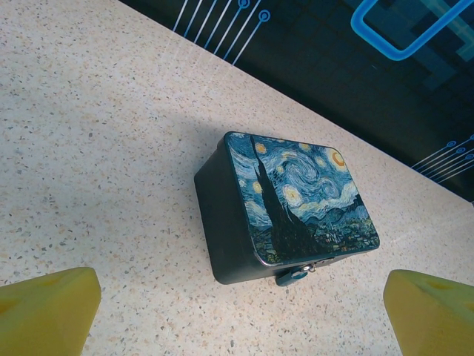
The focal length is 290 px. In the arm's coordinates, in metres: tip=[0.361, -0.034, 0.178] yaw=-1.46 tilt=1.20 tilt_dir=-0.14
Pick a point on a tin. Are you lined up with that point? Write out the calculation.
Tin: pixel (296, 196)
Going straight down, the gripper lands at: (117, 344)
Offset right in the image ≈ 0.118 m
Offset up in the image ≈ 0.126 m
Image right, in the arm's axes = (cos(yaw), sin(yaw)) = (cos(-1.46), sin(-1.46)) = (0.111, -0.994)
Image up, in the arm's axes = (-sin(yaw), cos(yaw)) = (0.994, 0.111)
Move = offset right × image right + offset up × image up = 0.118 × (0.111, -0.994) + 0.126 × (0.994, 0.111) = (0.138, -0.103) m
Target = tip + move = (0.361, -0.034) + (0.138, -0.103) = (0.499, -0.137) m
Distance to move = √(0.138² + (-0.103)²) = 0.172 m
Lined up (within 0.02 m)? 0.172 ≥ 0.02, so no
